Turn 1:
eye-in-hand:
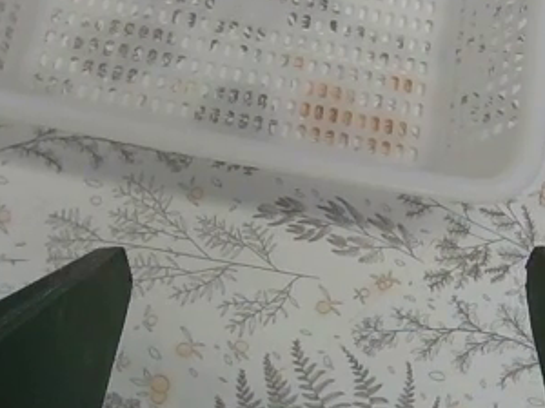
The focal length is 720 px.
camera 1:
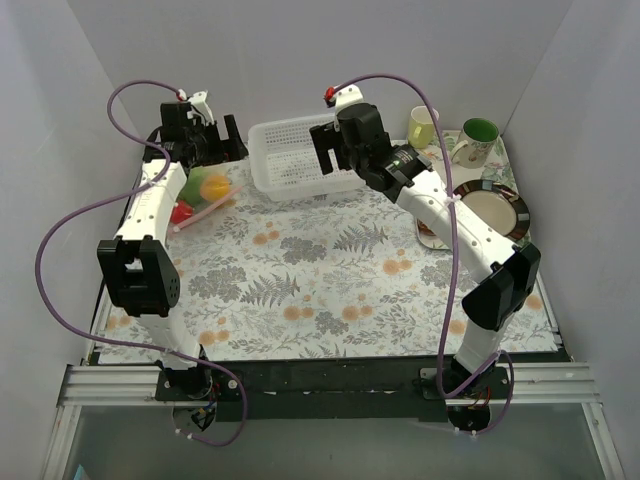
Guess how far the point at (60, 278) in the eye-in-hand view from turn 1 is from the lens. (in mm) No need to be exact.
126
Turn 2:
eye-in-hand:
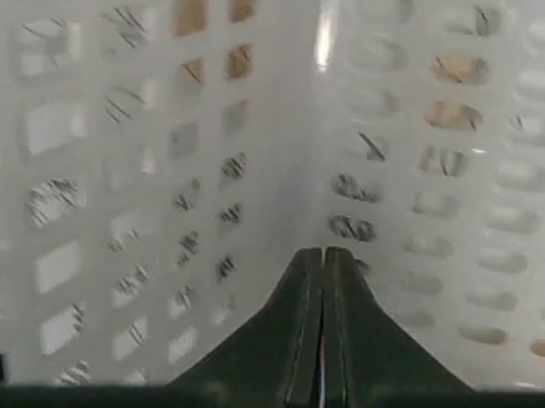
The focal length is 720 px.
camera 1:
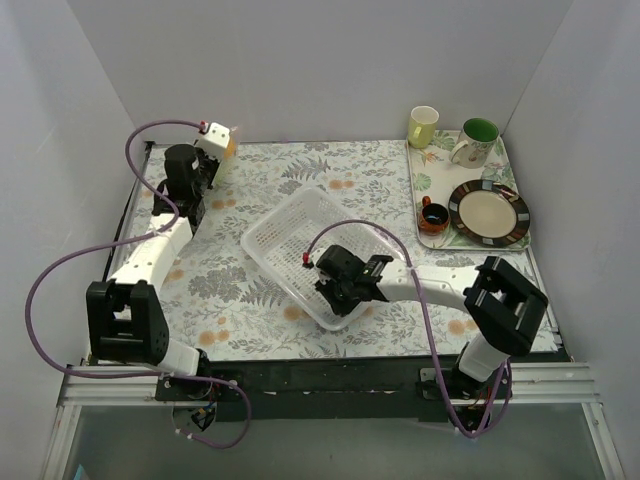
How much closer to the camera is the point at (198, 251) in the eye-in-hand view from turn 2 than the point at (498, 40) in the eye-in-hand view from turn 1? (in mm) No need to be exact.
276
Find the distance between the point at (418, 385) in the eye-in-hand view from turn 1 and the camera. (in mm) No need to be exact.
442
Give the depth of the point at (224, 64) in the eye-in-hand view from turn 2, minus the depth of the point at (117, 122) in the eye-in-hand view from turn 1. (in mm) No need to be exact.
-222
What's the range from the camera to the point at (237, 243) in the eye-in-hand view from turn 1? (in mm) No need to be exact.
454
